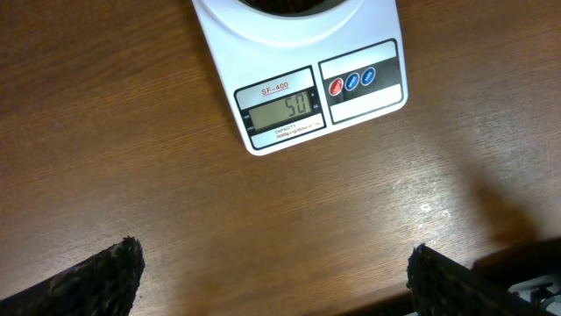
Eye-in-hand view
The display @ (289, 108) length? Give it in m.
~0.051 m

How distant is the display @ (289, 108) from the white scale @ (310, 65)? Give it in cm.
~3.9 cm

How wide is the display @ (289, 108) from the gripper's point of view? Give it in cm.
~1.9 cm

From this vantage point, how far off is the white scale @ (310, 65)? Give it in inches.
~9.2 in

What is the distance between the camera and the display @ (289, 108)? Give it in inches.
~9.6 in

